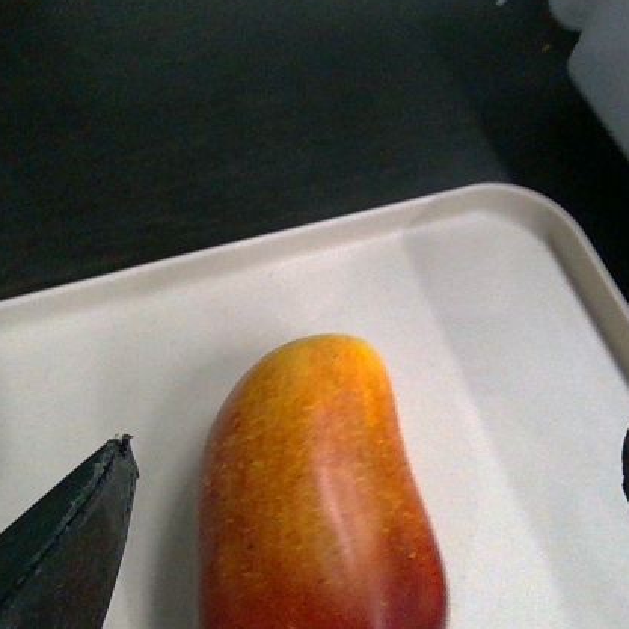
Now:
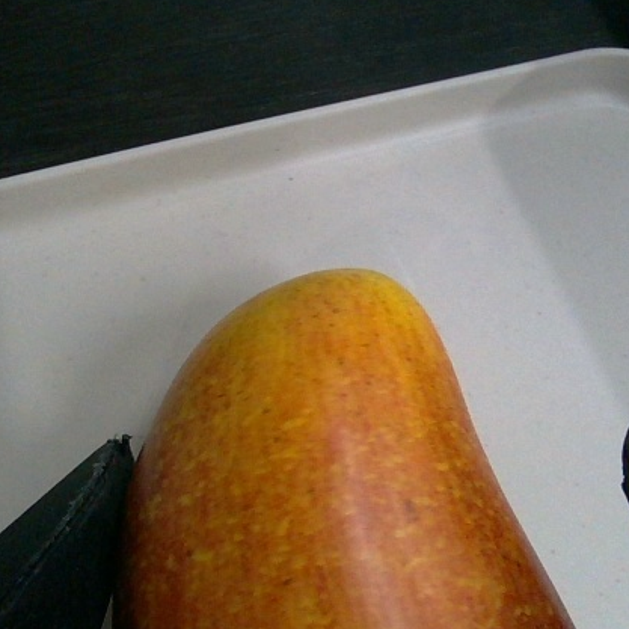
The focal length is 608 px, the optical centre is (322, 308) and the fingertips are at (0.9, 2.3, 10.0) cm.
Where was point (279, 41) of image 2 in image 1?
[267, 177]
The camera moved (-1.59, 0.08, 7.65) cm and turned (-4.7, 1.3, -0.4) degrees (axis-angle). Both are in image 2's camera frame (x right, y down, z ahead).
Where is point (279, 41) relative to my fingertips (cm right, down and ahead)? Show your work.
Match in image 1: (267, 177)
Lens distortion: small
Corrected for the turn = (267, 177) rotated by (4.7, -1.3, 0.4) degrees = (253, 123)
Parallax in y = 123 − 41 = 82 px
Pixels from centre = 123 − 308 = -185 px
Depth = (focal length × move down − pixels from centre × move ahead) / parallax = (608 × 0.08 − (-185) × 7.65) / 82 = (48.64 − (-1415.25)) / 82 = 1463.89 / 82 = 17.9 cm
Right of the camera = (x − centre x) × depth / focal length = (279 − 322) × 17.9 / 608 = -1.3 cm
Down from the camera = (y − centre y) × depth / focal length = (41 − 308) × 17.9 / 608 = -7.9 cm
Offset = (right, down, depth) − fingertips = (-1.3, -7.9, 17.9) − (0.9, 2.3, 10.0) = (-2.2, -10.2, 7.9) cm
Is that point where the fingertips would close? no
